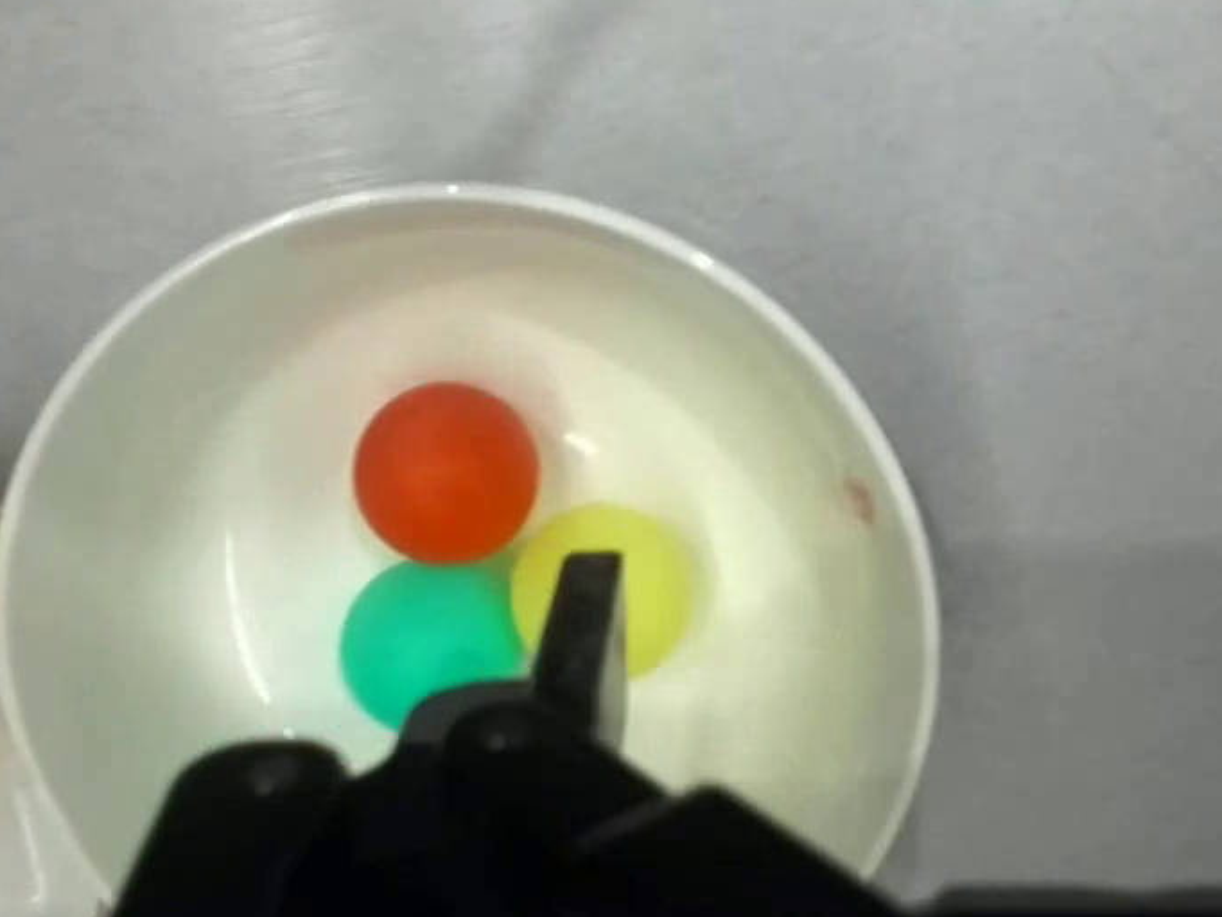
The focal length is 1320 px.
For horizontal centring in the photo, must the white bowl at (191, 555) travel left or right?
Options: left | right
right
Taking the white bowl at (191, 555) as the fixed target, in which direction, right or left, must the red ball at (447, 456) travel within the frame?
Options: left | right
left
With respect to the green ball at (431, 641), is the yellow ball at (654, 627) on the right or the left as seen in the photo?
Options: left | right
right
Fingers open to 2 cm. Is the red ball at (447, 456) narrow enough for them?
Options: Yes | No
No
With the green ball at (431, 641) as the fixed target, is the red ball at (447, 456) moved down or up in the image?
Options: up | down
down
